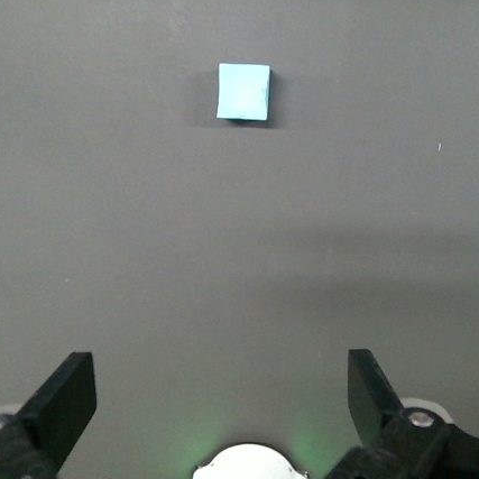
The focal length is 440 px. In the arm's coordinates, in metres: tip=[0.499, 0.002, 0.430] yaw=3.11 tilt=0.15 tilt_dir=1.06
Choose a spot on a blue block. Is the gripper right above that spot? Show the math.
Blue block: pixel (243, 91)
Spot straight below the gripper: (264, 191)
Error right in the picture ≈ -0.020 m
Error up in the picture ≈ 0.126 m
Picture right, in the arm's axes = (cos(yaw), sin(yaw)) = (cos(3.11), sin(3.11)) = (-1.000, 0.032)
Picture up, in the arm's axes = (-sin(yaw), cos(yaw)) = (-0.032, -1.000)
Move = error right × picture right + error up × picture up = -0.020 × (-1.000, 0.032) + 0.126 × (-0.032, -1.000) = (0.016, -0.127) m
Goal = tip + move = (0.499, 0.002) + (0.016, -0.127) = (0.515, -0.125) m
Distance to move = √(0.016² + (-0.127)²) = 0.128 m
Lined up (within 0.02 m)? 0.128 ≥ 0.02, so no
